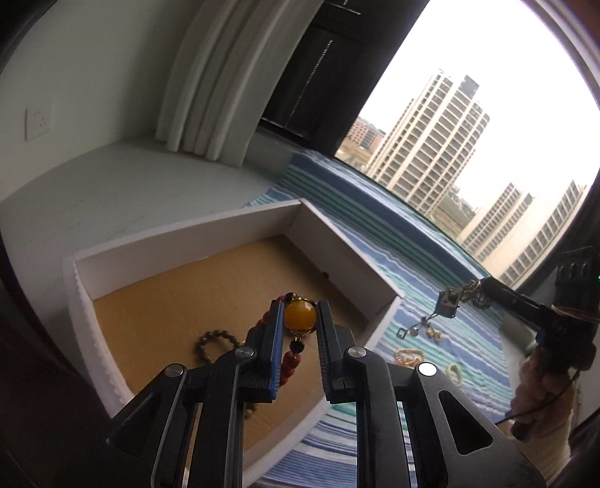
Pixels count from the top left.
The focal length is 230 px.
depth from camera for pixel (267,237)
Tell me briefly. About 53.4 centimetres.
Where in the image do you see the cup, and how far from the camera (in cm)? I can't spot any cup.
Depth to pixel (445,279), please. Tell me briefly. About 80.0 centimetres from the camera.
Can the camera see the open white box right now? yep
